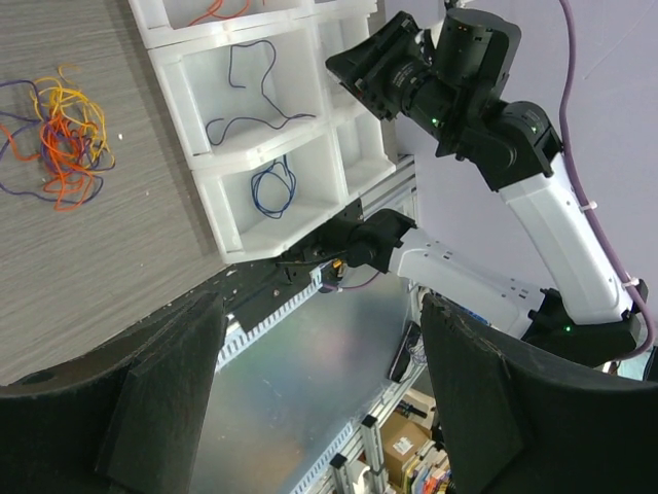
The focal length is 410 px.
dist the surface at (520, 275) to the surface at (505, 154): 538 mm
dist the surface at (294, 97) to the surface at (605, 210): 553 mm
dist the surface at (412, 67) to the surface at (102, 431): 451 mm
lens-to-surface at (520, 275) distance: 844 mm
greater camera distance (the surface at (605, 210), the surface at (102, 431)): the surface at (605, 210)
depth reading for the surface at (294, 97): 513 mm
camera range to the surface at (145, 161): 422 mm
the surface at (412, 67) range from camera: 435 mm
